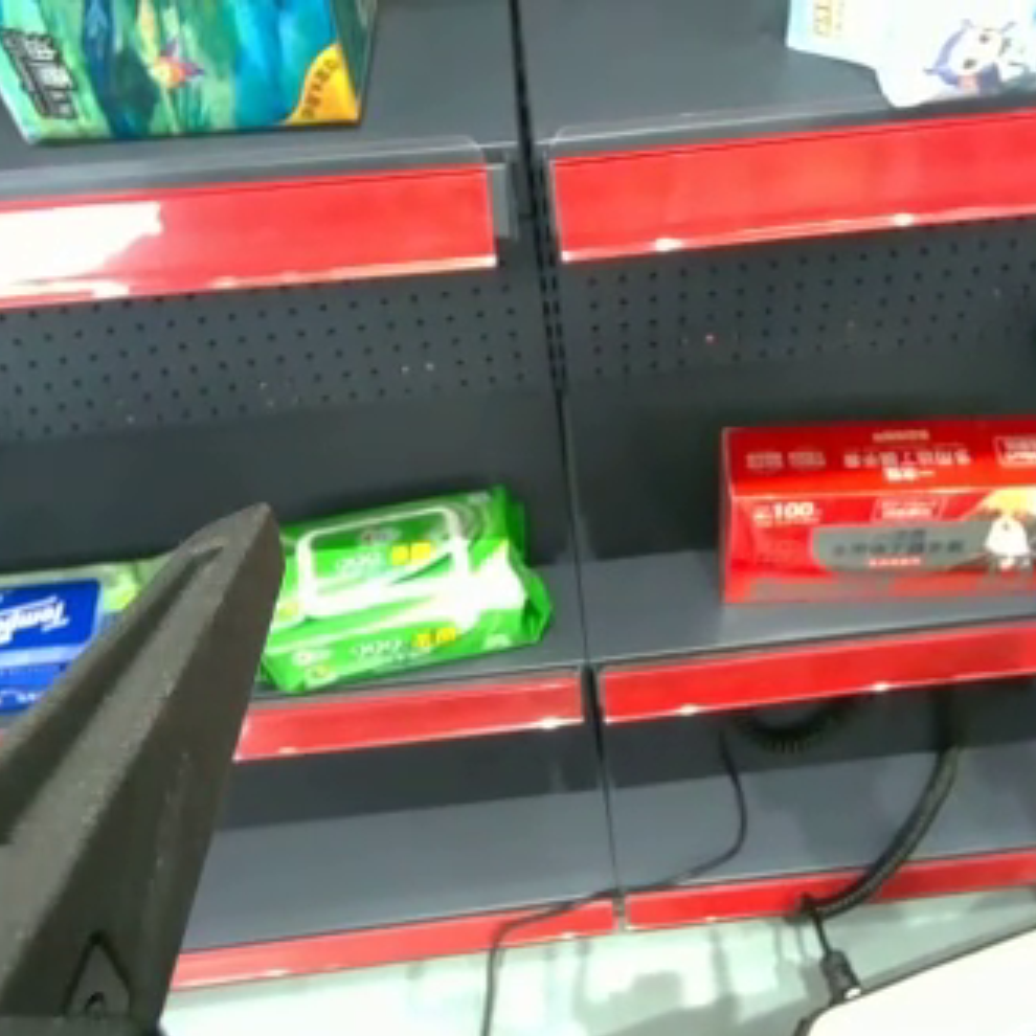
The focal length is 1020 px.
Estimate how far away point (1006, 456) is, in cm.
59.8
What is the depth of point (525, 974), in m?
0.917
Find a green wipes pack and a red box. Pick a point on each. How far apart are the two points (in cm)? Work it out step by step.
Green wipes pack: pixel (412, 591), depth ≈ 60.6 cm
Red box: pixel (915, 507), depth ≈ 59.7 cm
Difference in the image plane ≈ 30.0 cm
Depth difference = 60.6 − 59.7 = 0.9 cm
Total distance = √(difference in the image plane² + depth difference²) = √(30.0² + 0.9²) = 30.0 cm
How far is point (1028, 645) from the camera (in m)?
0.658
